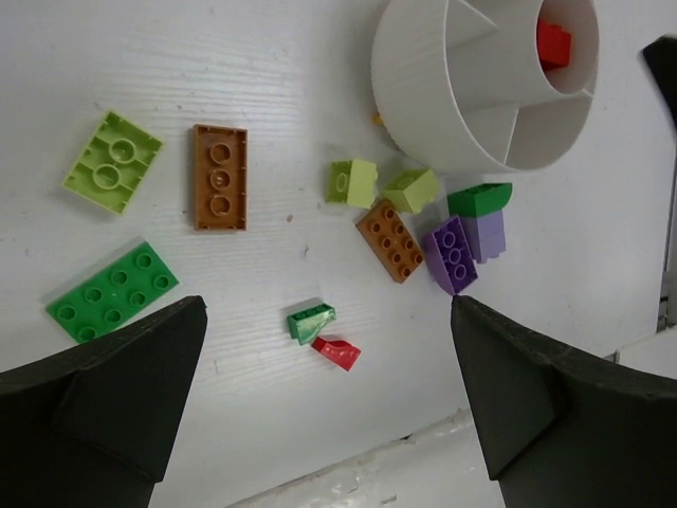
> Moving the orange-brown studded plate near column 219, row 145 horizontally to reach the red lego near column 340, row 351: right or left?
right
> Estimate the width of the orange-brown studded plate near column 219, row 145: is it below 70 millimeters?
yes
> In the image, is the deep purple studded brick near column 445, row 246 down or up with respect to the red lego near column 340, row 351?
up
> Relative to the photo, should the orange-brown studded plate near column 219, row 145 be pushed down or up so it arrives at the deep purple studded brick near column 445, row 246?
down
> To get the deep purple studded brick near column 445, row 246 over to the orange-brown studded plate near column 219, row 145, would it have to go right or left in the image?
left
